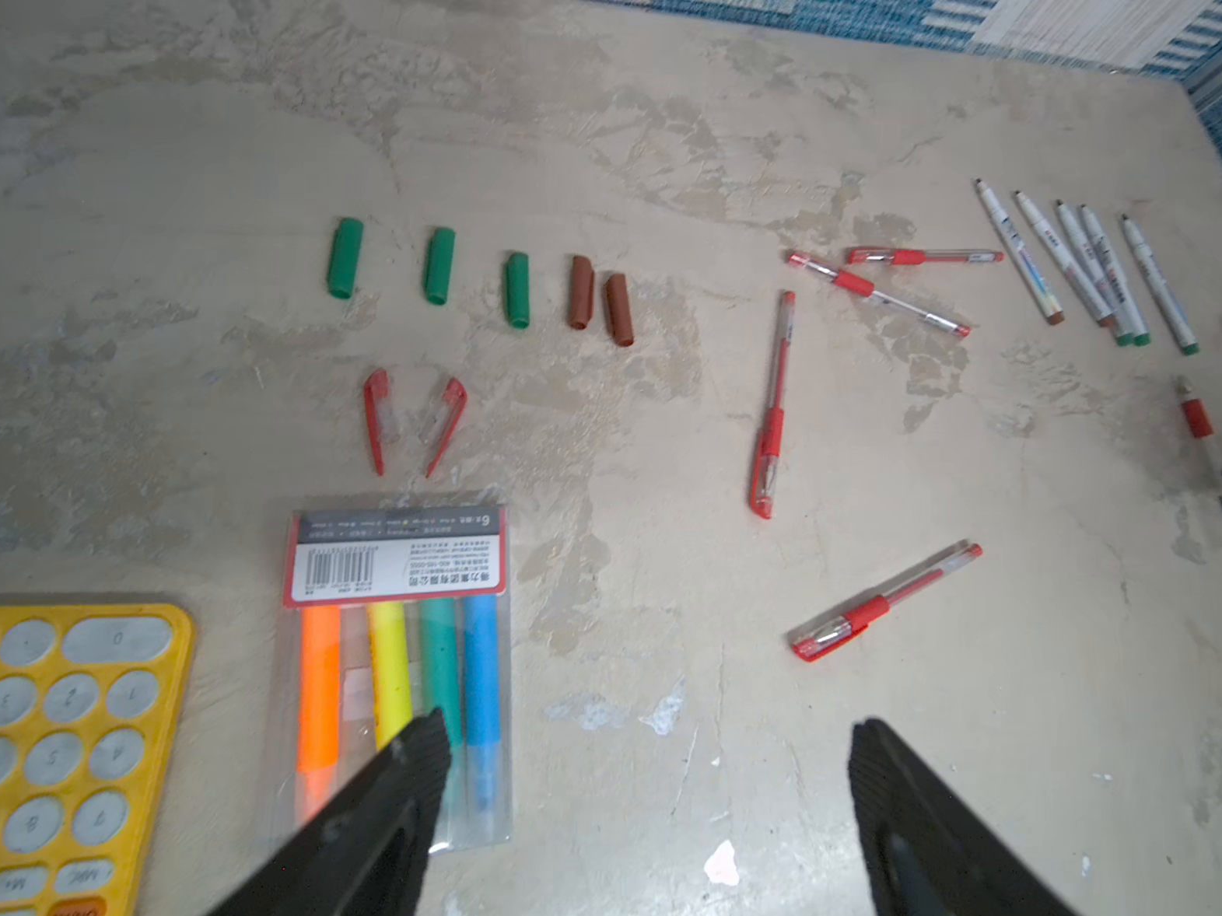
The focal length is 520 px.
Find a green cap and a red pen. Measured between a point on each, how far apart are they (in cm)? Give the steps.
Green cap: pixel (441, 244), depth ≈ 29.4 cm
Red pen: pixel (768, 445), depth ≈ 31.3 cm
Gap across the image ≈ 21.5 cm
Depth gap = 31.3 − 29.4 = 1.9 cm
Distance = √(gap across the image² + depth gap²) = √(21.5² + 1.9²) = 21.6 cm
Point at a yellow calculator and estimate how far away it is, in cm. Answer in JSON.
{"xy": [57, 685], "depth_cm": 19.8}
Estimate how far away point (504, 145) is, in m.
0.33
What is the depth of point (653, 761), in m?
0.25
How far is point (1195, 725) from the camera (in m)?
0.34
